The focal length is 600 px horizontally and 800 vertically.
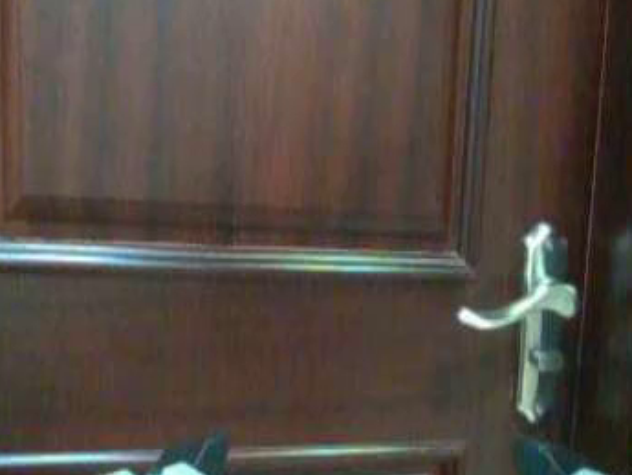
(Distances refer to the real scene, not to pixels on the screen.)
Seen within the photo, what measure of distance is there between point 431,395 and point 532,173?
0.601 feet

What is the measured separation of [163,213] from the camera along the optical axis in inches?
20.15

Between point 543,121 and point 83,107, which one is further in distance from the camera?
point 543,121

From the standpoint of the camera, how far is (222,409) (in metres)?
0.537

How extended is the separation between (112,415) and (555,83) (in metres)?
0.456

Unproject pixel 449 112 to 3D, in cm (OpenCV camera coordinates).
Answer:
(12.2, -8.5, 54.0)

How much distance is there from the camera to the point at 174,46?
1.638 ft

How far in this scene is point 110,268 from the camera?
50.9 cm

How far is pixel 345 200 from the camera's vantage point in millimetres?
535

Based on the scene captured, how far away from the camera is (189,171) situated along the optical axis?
1.678 feet

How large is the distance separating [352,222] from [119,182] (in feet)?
0.653

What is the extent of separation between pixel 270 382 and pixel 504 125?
277mm

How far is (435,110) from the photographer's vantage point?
1.766 feet

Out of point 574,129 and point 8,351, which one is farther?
point 574,129

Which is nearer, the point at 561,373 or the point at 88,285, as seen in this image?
the point at 88,285

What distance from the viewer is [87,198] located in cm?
50.1

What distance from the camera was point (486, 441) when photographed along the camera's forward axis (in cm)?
57.8

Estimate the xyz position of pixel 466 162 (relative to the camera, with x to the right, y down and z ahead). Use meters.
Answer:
(0.139, -0.052, 0.547)

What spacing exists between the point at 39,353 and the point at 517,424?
438 mm

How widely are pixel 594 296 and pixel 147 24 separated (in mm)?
437

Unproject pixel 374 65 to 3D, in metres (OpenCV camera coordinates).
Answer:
(0.053, -0.113, 0.526)
